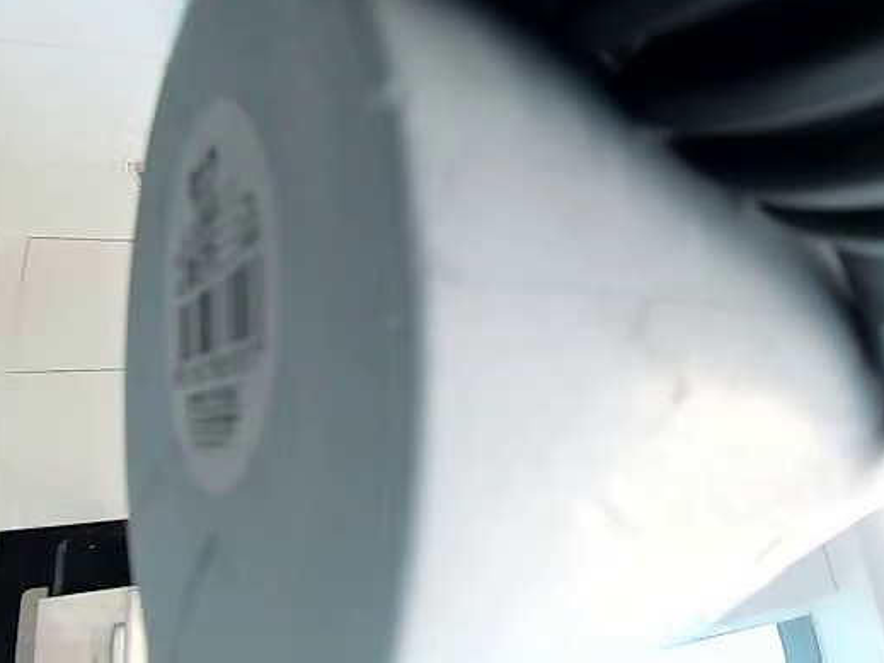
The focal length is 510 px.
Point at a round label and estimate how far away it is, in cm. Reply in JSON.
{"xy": [222, 220], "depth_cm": 6.5}
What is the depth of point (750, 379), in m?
0.060
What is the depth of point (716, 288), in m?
0.058
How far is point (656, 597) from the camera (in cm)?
6.2
